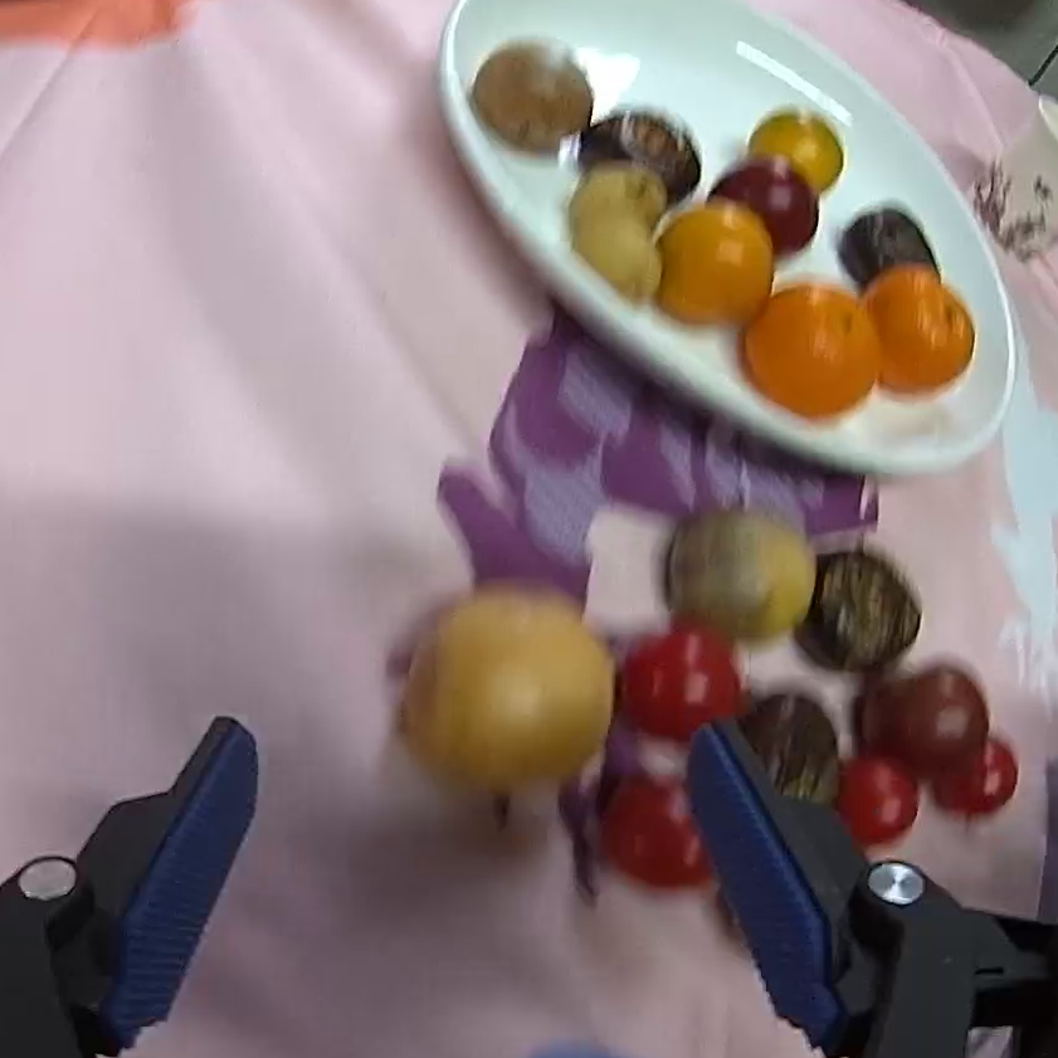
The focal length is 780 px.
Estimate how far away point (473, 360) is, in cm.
21.2
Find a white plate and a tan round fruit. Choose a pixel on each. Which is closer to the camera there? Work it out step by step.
White plate: pixel (947, 452), depth ≈ 21.5 cm
Tan round fruit: pixel (507, 691), depth ≈ 15.4 cm
Compare the depths: 15.4 < 21.5
Answer: tan round fruit
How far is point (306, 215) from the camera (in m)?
0.208
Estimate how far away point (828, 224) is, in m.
0.282
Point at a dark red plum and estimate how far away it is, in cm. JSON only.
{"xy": [771, 193], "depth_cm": 22.1}
